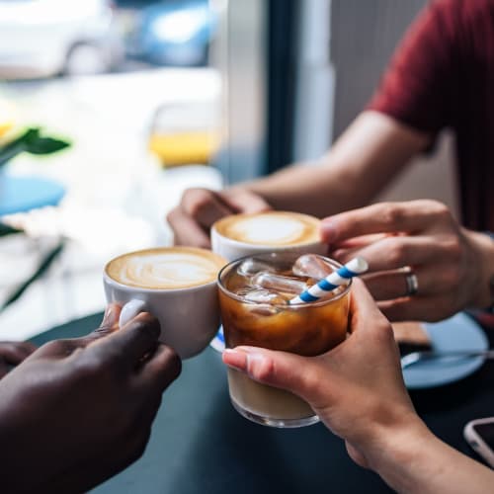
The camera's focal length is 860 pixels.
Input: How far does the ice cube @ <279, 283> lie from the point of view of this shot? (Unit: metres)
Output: 0.591 m
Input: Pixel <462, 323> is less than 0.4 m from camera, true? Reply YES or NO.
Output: NO
